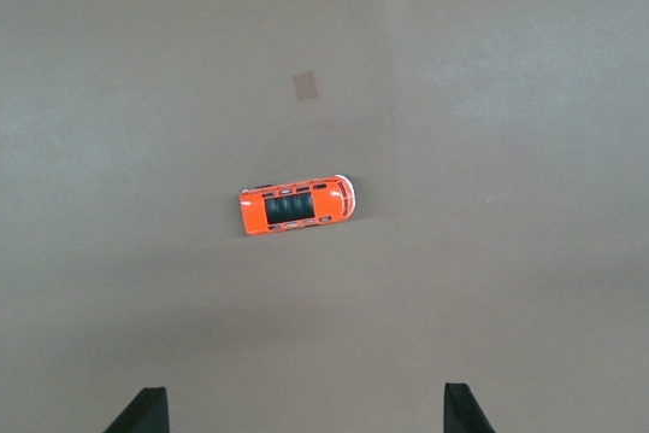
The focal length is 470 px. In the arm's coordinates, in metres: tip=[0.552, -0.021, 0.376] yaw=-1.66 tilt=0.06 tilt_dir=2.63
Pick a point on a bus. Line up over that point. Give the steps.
Bus: pixel (296, 206)
Spot straight below the gripper: (337, 225)
Gap right in the picture ≈ -0.041 m
Gap up in the picture ≈ 0.027 m
Picture right, in the arm's axes = (cos(yaw), sin(yaw)) = (cos(-1.66), sin(-1.66)) = (-0.089, -0.996)
Picture up, in the arm's axes = (-sin(yaw), cos(yaw)) = (0.996, -0.089)
Move = gap right * picture right + gap up * picture up = -0.041 * (-0.089, -0.996) + 0.027 * (0.996, -0.089) = (0.031, 0.038) m
Target = tip + move = (0.552, -0.021) + (0.031, 0.038) = (0.583, 0.017) m
Distance to move = sqrt(0.031^2 + 0.038^2) = 0.049 m
Lined up already (within 0.02 m)? 0.049 >= 0.02, so no
